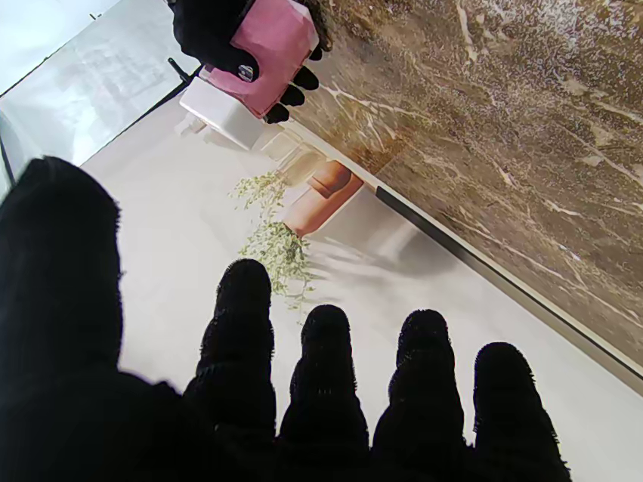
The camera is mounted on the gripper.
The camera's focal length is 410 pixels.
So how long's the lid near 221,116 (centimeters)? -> about 7.9 cm
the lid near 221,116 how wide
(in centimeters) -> about 3.4 cm
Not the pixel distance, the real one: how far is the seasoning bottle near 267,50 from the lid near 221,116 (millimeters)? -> about 72 mm
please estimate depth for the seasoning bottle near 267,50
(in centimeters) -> about 37.3 cm
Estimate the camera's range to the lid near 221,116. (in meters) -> about 0.376 m
